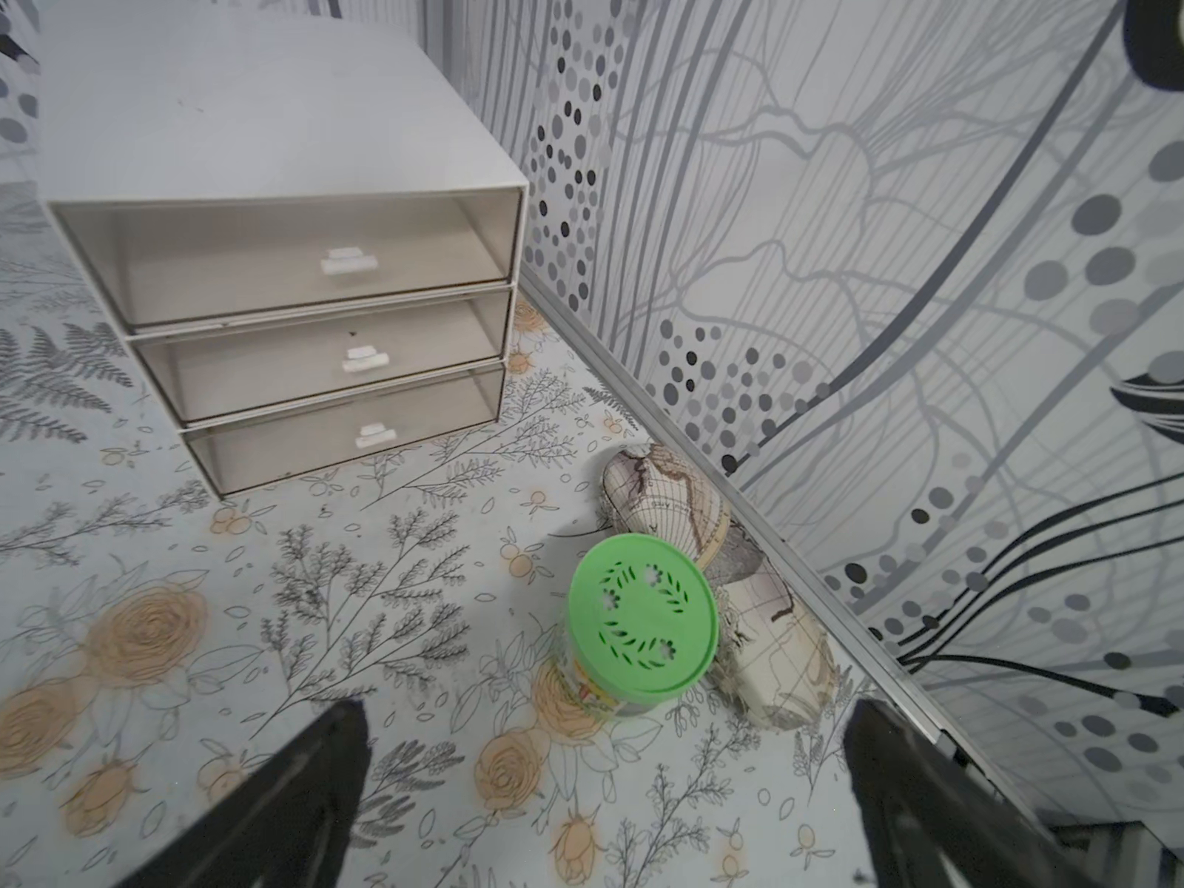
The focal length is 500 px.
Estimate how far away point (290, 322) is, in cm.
20.5
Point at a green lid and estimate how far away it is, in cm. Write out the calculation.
Pixel: (641, 615)
Edges: (568, 619), (717, 619)
Size in the image = 717 - 568 = 149 px
Physical size: about 6.8 cm
Depth = focal length * physical size / size in the image = 500 * 6.8 / 149 = 22.8 cm
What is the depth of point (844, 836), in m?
0.231
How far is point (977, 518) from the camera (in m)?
0.286
